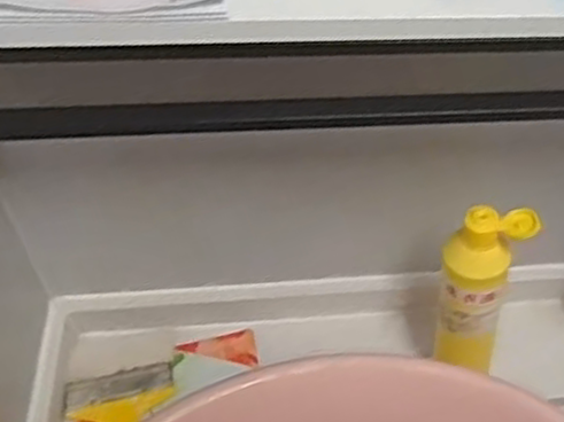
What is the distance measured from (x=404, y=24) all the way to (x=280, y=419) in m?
0.285

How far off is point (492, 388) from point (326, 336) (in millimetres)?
294

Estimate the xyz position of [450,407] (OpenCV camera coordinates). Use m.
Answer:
(0.118, 0.139, 0.562)

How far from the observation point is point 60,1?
488 mm

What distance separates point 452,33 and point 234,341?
40.7cm

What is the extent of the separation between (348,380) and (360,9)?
25.0cm

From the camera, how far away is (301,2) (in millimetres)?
504

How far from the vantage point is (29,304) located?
751 millimetres

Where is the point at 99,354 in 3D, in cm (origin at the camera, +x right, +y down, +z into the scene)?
(-16.1, 13.3, 79.3)

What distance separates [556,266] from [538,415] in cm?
28.9

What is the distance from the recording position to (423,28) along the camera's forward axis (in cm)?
48.6

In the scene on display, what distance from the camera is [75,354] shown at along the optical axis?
0.794 m

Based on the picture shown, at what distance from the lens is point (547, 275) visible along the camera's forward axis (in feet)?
2.575

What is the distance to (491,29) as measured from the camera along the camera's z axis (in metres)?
0.482

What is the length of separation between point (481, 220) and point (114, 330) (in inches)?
15.63

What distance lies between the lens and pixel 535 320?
2.637 feet

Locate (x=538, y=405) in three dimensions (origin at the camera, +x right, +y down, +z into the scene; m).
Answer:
(0.170, 0.130, 0.520)

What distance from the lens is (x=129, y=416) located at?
74.2cm
